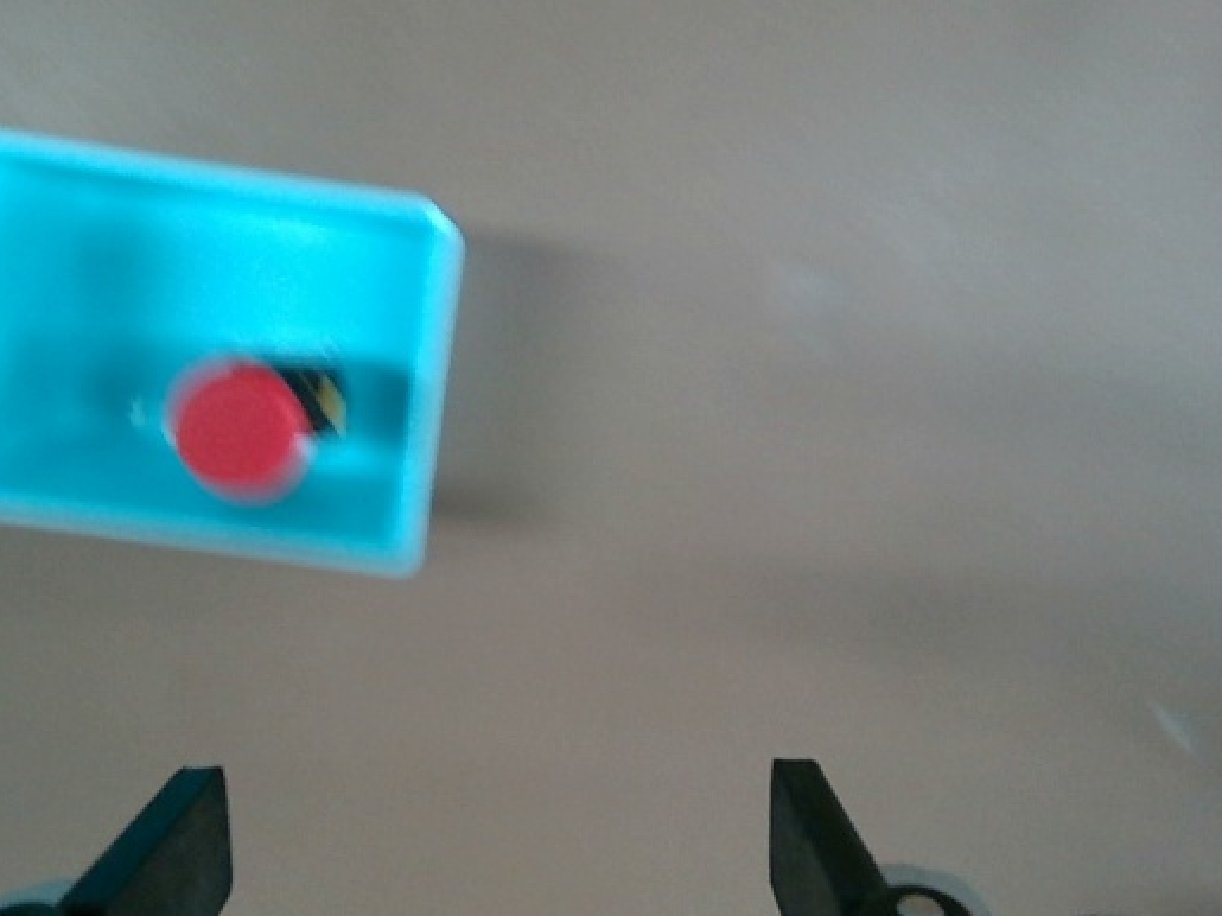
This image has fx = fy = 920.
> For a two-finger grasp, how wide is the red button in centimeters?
3.9
